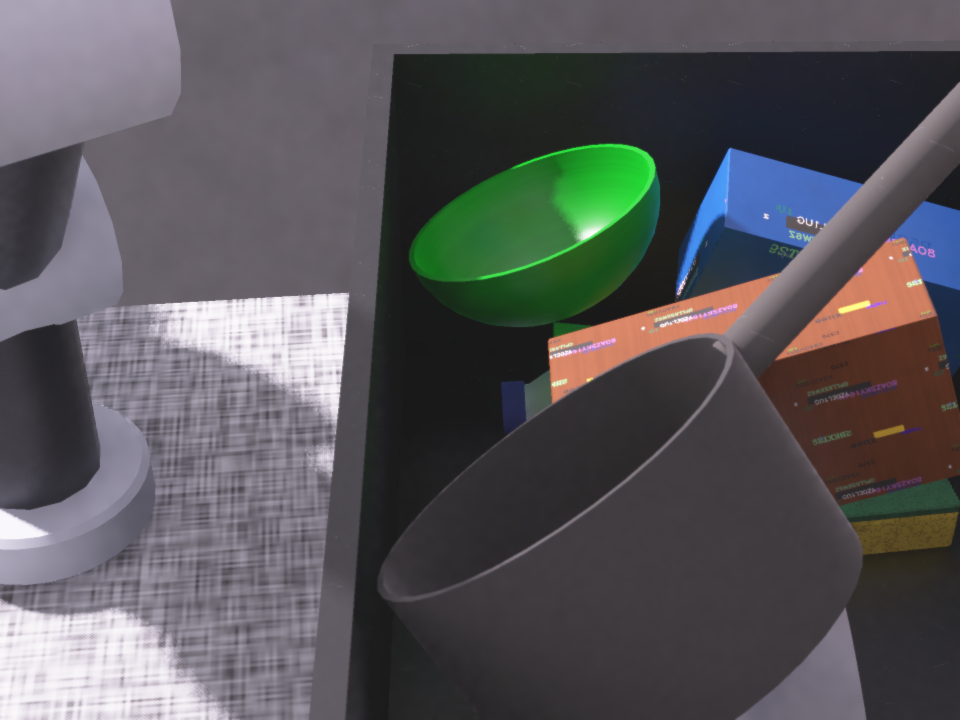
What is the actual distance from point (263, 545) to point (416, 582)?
10.88 inches

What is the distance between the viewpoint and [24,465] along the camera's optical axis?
0.91 meters

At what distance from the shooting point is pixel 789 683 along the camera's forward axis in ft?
2.46

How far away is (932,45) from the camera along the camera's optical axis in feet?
3.16

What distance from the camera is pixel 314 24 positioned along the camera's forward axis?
1370mm

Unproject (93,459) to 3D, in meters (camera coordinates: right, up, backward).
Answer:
(-0.218, -0.056, -0.946)

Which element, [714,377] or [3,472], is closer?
[714,377]

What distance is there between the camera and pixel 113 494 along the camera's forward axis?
3.076 feet

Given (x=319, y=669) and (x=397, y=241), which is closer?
(x=319, y=669)

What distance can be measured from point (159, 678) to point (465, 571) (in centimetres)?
23.5

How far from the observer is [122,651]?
892mm

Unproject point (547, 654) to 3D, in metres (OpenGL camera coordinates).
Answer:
(0.024, -0.105, -0.597)

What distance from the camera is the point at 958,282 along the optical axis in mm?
913

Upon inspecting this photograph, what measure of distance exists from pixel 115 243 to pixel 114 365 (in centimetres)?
24.9

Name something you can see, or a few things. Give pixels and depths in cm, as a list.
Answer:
- bowl (538,229): 95.3 cm

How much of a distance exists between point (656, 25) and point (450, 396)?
1.600 feet

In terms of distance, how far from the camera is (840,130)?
38.95 inches

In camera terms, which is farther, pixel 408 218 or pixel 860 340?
pixel 408 218
